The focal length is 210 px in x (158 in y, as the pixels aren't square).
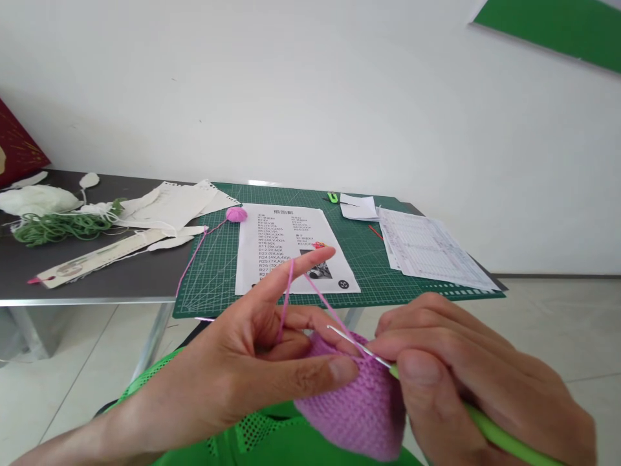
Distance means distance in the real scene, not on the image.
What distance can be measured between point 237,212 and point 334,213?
10.25 inches

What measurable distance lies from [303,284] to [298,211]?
0.246m

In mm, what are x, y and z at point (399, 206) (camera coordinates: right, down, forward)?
(270, -108, 671)

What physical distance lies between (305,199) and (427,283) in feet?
1.234

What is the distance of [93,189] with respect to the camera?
38.6 cm

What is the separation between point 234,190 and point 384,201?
45.6 centimetres

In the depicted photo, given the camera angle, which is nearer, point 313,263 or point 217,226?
point 313,263

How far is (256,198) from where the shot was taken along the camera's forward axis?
0.519m

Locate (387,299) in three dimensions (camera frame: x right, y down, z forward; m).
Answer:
(0.129, 0.150, 0.375)

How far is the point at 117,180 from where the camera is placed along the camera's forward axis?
421mm

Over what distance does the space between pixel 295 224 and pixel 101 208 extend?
36.4 centimetres

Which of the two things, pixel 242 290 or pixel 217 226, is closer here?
pixel 242 290

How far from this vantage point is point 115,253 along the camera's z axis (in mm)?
286

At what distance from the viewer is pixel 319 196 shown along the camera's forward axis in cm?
61.2

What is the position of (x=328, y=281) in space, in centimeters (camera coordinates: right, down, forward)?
(3.0, 11.2, 36.4)

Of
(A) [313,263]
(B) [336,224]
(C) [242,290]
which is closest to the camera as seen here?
(A) [313,263]

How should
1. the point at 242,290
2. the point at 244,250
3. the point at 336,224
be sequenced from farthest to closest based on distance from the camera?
1. the point at 336,224
2. the point at 244,250
3. the point at 242,290

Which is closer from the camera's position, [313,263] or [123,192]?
[313,263]

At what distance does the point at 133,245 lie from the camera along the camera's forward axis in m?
0.304

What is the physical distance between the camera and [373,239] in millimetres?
504

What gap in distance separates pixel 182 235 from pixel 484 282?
614 millimetres

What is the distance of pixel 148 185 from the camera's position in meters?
0.434

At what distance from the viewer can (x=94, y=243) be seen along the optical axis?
0.300 meters
